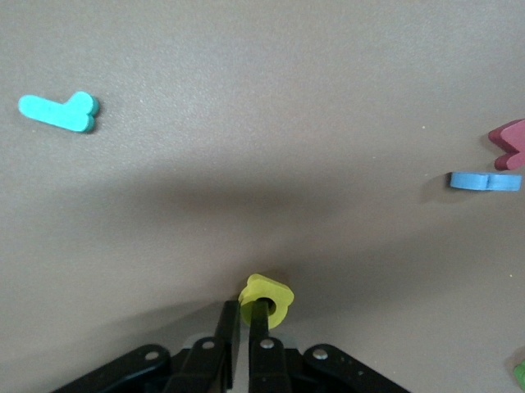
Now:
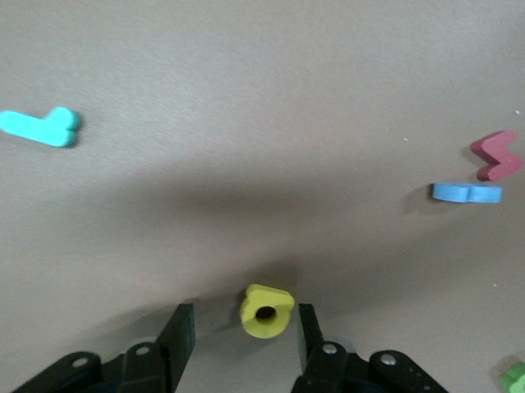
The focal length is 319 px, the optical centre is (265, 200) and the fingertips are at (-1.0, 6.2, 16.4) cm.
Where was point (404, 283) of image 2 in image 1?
[418, 275]
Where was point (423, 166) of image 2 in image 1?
[441, 154]
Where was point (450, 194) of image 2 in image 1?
[469, 182]
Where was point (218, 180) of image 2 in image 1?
[235, 167]
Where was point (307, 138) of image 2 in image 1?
[325, 126]
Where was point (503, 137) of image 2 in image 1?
[522, 125]
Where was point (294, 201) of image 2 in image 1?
[307, 191]
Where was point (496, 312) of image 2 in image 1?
[512, 303]
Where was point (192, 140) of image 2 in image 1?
[210, 126]
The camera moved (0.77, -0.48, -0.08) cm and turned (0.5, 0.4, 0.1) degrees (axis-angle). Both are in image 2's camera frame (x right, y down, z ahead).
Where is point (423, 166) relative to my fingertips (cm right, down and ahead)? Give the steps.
In image 1: (441, 154)
Lens distortion: small
With the camera's turn undone = (441, 154) rotated by (-0.5, -0.4, -0.1) degrees = (438, 157)
Disparity in x = 438 − 423 = 15 px
Pixels from centre = 438 − 265 = 173 px
Depth = (focal length × move right − pixels from centre × move ahead) / disparity = (319 × 0.77 − 173 × (-0.08)) / 15 = (245.63 − (-13.84)) / 15 = 259.47 / 15 = 17.3 cm
Right of the camera = (x − centre x) × depth / focal length = (423 − 265) × 17.3 / 319 = 8.6 cm
Down from the camera = (y − centre y) × depth / focal length = (166 − 200) × 17.3 / 319 = -1.8 cm
Offset = (right, down, depth) − fingertips = (8.6, -1.8, 17.3) − (-1.0, 6.2, 16.4) = (9.6, -8.0, 0.9) cm
Between the fingers? no
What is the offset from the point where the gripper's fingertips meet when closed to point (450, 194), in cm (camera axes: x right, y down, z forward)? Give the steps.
In image 1: (469, 182)
Lens distortion: small
With the camera's turn undone = (469, 182) rotated by (-0.5, -0.4, -0.1) degrees = (466, 185)
Disparity in x = 466 − 450 = 16 px
Pixels from centre = 466 − 265 = 201 px
Depth = (focal length × move right − pixels from centre × move ahead) / disparity = (319 × 0.77 − 201 × (-0.08)) / 16 = (245.63 − (-16.08)) / 16 = 261.71 / 16 = 16.4 cm
Right of the camera = (x − centre x) × depth / focal length = (450 − 265) × 16.4 / 319 = 9.5 cm
Down from the camera = (y − centre y) × depth / focal length = (194 − 200) × 16.4 / 319 = -0.3 cm
Offset = (right, down, depth) − fingertips = (9.5, -0.3, 16.4) − (-1.0, 6.2, 16.4) = (10.5, -6.5, 0.0) cm
Between the fingers? no
